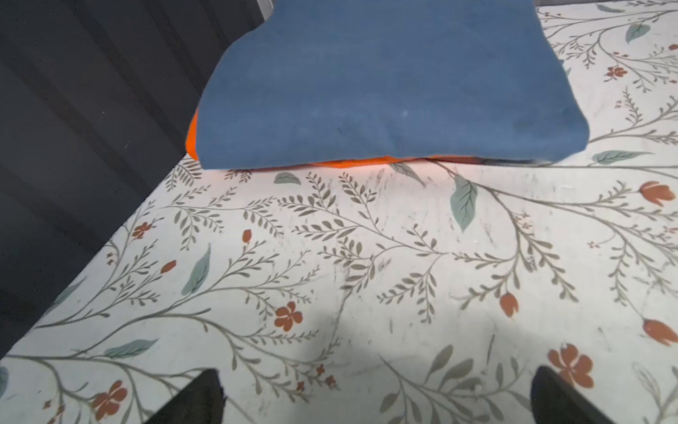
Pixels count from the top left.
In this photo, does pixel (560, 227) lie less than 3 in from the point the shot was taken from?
No.

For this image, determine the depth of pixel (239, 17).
Approx. 15.3 in.

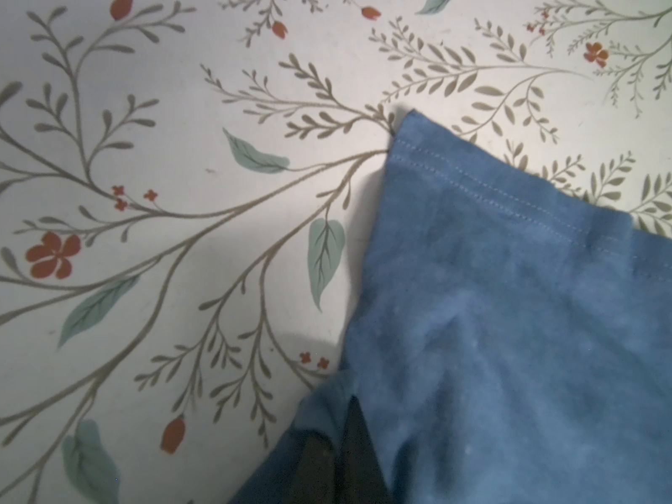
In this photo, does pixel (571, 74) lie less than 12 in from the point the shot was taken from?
Yes.

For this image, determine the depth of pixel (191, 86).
Approx. 4.4 in.

